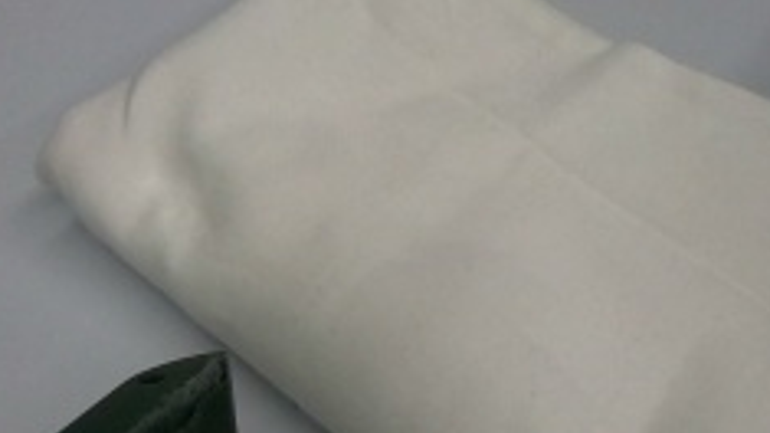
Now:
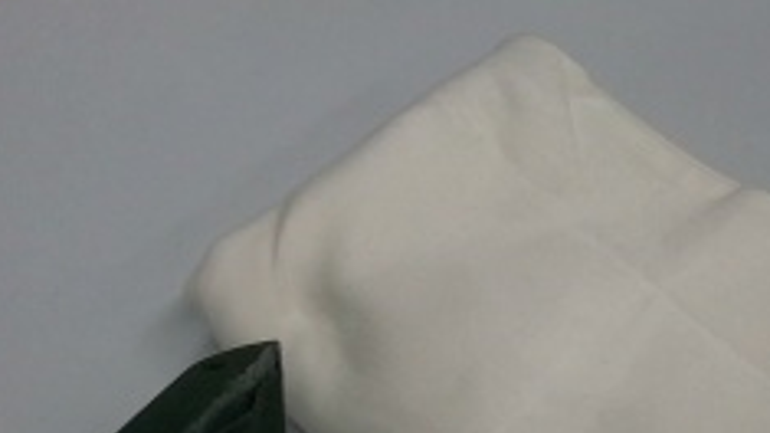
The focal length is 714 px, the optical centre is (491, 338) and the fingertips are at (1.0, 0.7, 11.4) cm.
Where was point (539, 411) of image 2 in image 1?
[402, 256]
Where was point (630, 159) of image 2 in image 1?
[506, 20]
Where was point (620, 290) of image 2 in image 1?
[495, 146]
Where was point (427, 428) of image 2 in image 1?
[284, 275]
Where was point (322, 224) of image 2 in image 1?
[177, 88]
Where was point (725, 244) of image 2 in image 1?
[601, 97]
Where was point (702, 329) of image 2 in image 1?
[577, 180]
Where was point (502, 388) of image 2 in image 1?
[364, 236]
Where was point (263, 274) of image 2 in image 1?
[116, 140]
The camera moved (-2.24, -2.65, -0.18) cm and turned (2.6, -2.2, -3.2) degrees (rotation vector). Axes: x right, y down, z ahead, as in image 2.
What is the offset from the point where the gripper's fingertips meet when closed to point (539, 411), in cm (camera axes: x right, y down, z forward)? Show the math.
In image 1: (402, 256)
Lens distortion: small
With the camera's turn undone = (402, 256) rotated by (-2.6, 2.2, 3.2) degrees = (434, 285)
Parallax in y = 285 - 411 = -126 px
Pixels from centre = 285 - 338 = -53 px
Depth = (focal length · move down - pixels from centre · move ahead) / parallax = (714 · (-2.65) - (-53) · (-0.18)) / (-126) = (-1892.1 - 9.54) / (-126) = -1901.64 / (-126) = 15.1 cm
Right of the camera = (x - centre x) · depth / focal length = (539 - 491) · 15.1 / 714 = 1.0 cm
Down from the camera = (y - centre y) · depth / focal length = (411 - 338) · 15.1 / 714 = 1.5 cm
Offset = (right, down, depth) - fingertips = (1.0, 1.5, 15.1) - (1.0, 0.7, 11.4) = (0.0, 0.8, 3.7) cm
Between the fingers? no
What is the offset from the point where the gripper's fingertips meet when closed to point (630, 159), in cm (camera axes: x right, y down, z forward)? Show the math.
In image 1: (506, 20)
Lens distortion: small
With the camera's turn undone = (506, 20) rotated by (-2.6, 2.2, 3.2) degrees = (549, 60)
Parallax in y = 60 - 159 = -99 px
Pixels from centre = 60 - 338 = -278 px
Depth = (focal length · move down - pixels from centre · move ahead) / parallax = (714 · (-2.65) - (-278) · (-0.18)) / (-99) = (-1892.1 - 50.04) / (-99) = -1942.14 / (-99) = 19.6 cm
Right of the camera = (x - centre x) · depth / focal length = (630 - 491) · 19.6 / 714 = 3.8 cm
Down from the camera = (y - centre y) · depth / focal length = (159 - 338) · 19.6 / 714 = -4.9 cm
Offset = (right, down, depth) - fingertips = (3.8, -4.9, 19.6) - (1.0, 0.7, 11.4) = (2.8, -5.6, 8.2) cm
Between the fingers? no
